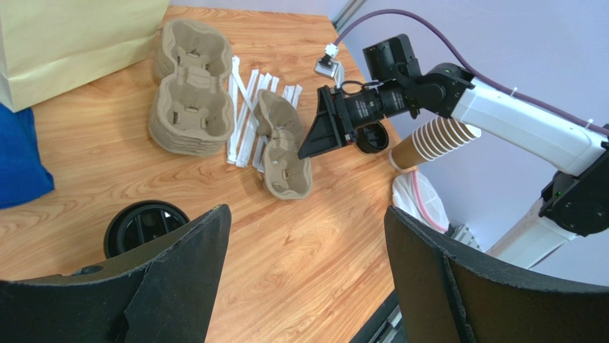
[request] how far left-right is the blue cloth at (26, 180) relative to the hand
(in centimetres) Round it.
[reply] 31 to the left
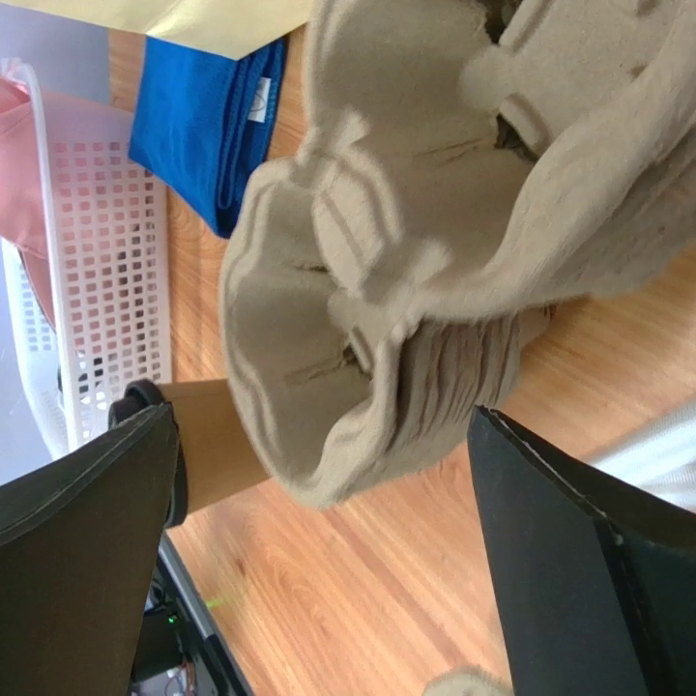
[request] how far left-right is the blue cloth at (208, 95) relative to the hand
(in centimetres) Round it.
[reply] 7 to the left
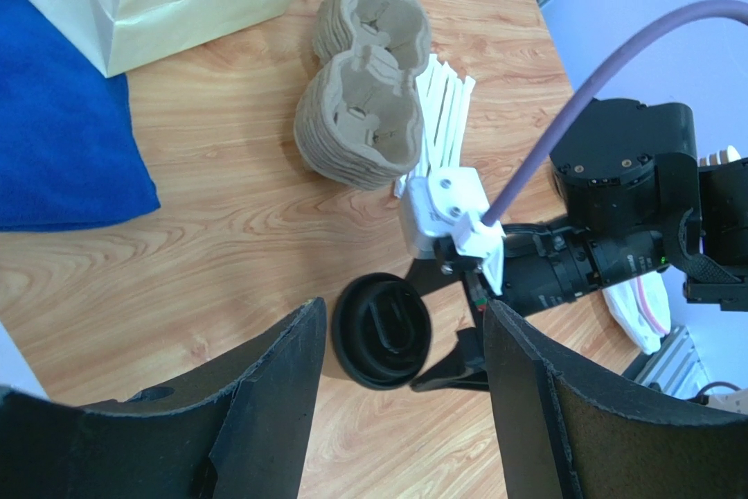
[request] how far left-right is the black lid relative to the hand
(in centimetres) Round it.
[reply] 2 to the left
